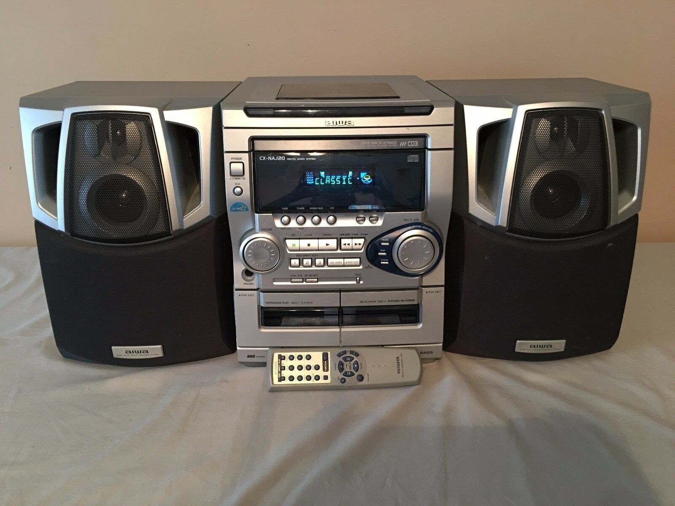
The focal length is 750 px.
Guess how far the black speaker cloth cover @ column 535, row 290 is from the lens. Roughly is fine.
89cm

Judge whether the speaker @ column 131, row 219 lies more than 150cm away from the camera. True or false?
False

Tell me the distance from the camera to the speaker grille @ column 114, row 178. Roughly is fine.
84cm

